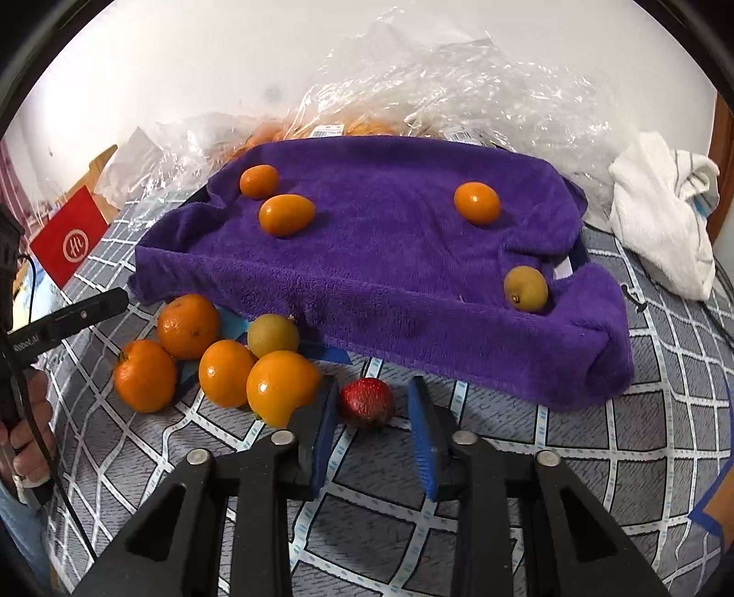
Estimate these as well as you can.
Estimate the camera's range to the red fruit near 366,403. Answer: The camera is 10.6 cm from the red fruit near 366,403.
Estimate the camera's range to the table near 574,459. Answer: The camera is 9.0 cm from the table near 574,459.
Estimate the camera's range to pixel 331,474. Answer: The camera is 10.3 cm from pixel 331,474.
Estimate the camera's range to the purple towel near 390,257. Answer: The camera is 17.6 cm from the purple towel near 390,257.
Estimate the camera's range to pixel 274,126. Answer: The camera is 36.5 cm from pixel 274,126.
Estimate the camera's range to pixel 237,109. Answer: The camera is 40.2 cm from pixel 237,109.
